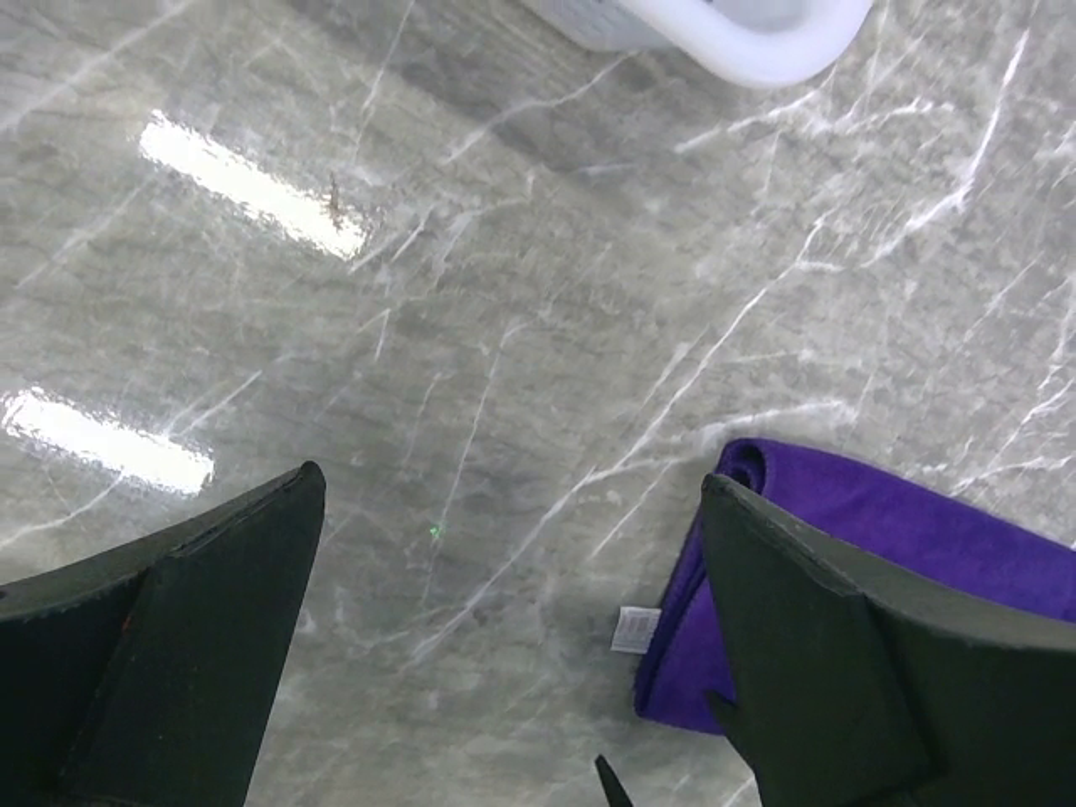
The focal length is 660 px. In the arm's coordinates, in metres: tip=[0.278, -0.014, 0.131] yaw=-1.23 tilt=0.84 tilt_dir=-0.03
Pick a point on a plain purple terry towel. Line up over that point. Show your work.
Plain purple terry towel: at (944, 538)
Where the gripper would land: (408, 419)
Error right in the image ≈ 0.293 m
Error up in the image ≈ -0.075 m
Image right, in the arm's axes = (cos(yaw), sin(yaw)) = (cos(-1.23), sin(-1.23)) = (0.334, -0.942)
Image up, in the arm's axes = (-sin(yaw), cos(yaw)) = (0.942, 0.334)
Move = error right · image right + error up · image up = 0.293 · (0.334, -0.942) + (-0.075) · (0.942, 0.334) = (0.027, -0.301) m
Goal = tip + move = (0.278, -0.014) + (0.027, -0.301) = (0.305, -0.315) m
Distance to move = √(0.027² + (-0.301)²) = 0.302 m
Lined up to begin with (within 0.02 m)? 0.302 ≥ 0.02, so no
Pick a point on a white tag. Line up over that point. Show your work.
White tag: at (636, 622)
Where the gripper would land: (408, 419)
Error right in the image ≈ 0.106 m
Error up in the image ≈ -0.101 m
Image right, in the arm's axes = (cos(yaw), sin(yaw)) = (cos(-1.23), sin(-1.23)) = (0.334, -0.942)
Image up, in the arm's axes = (-sin(yaw), cos(yaw)) = (0.942, 0.334)
Move = error right · image right + error up · image up = 0.106 · (0.334, -0.942) + (-0.101) · (0.942, 0.334) = (-0.060, -0.134) m
Goal = tip + move = (0.278, -0.014) + (-0.060, -0.134) = (0.218, -0.148) m
Distance to move = √((-0.060)² + (-0.134)²) = 0.147 m
Lined up to begin with (within 0.02 m)? 0.147 ≥ 0.02, so no
